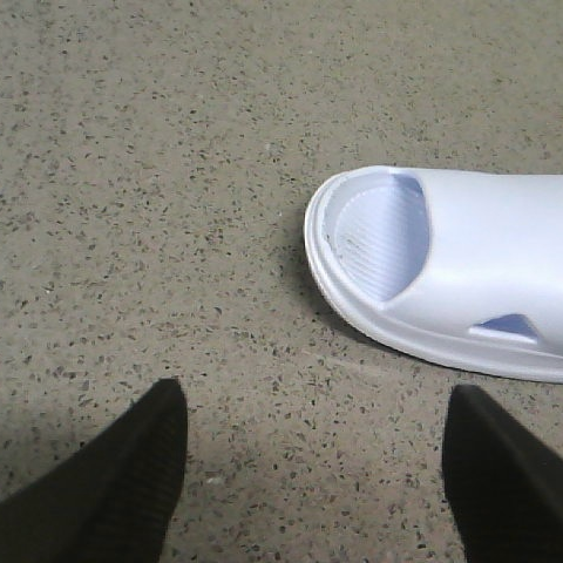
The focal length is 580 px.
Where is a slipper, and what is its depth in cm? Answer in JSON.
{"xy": [494, 275], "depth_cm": 23.1}
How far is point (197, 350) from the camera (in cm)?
22.2
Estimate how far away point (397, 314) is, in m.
0.229
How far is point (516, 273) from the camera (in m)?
0.232
